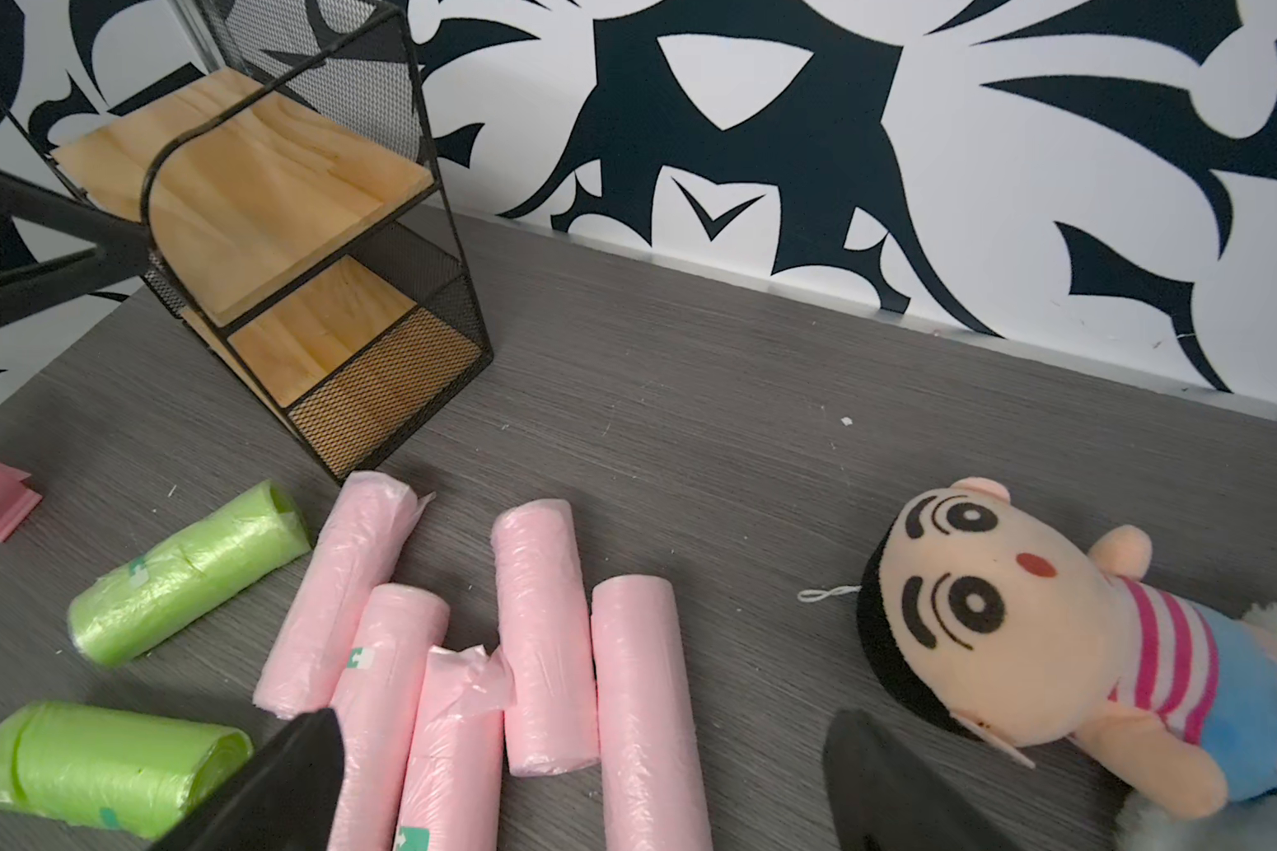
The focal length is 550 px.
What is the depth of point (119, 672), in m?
0.37
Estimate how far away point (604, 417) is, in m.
0.44
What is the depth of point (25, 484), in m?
0.46
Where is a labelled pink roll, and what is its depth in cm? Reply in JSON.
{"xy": [657, 817], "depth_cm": 25.4}
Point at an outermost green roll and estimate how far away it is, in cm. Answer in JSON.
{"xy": [212, 559], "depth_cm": 35.9}
